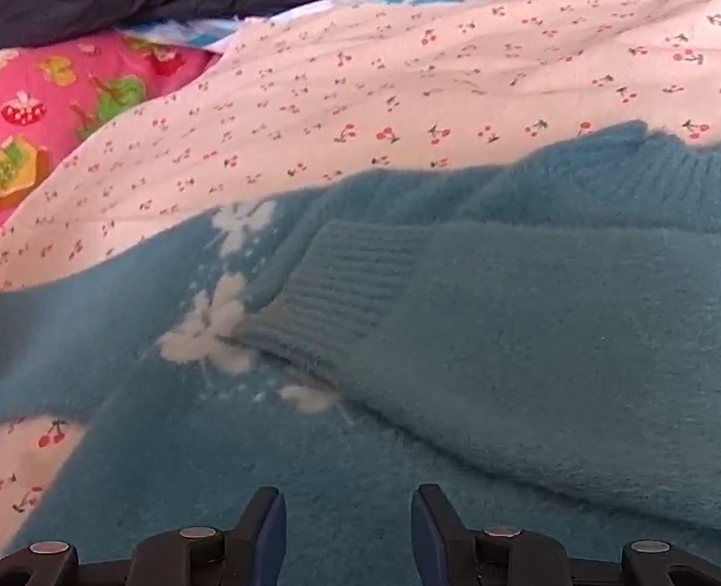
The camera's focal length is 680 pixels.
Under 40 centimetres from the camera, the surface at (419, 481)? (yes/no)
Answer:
Yes
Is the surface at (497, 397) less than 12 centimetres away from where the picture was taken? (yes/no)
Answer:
No
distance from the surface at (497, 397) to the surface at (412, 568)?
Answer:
The distance is about 6.6 centimetres.
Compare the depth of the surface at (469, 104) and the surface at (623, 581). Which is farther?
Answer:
The surface at (469, 104) is further away.
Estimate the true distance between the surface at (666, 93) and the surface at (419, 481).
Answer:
approx 27.4 centimetres
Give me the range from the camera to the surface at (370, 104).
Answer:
The camera is 45.3 centimetres from the surface at (370, 104).
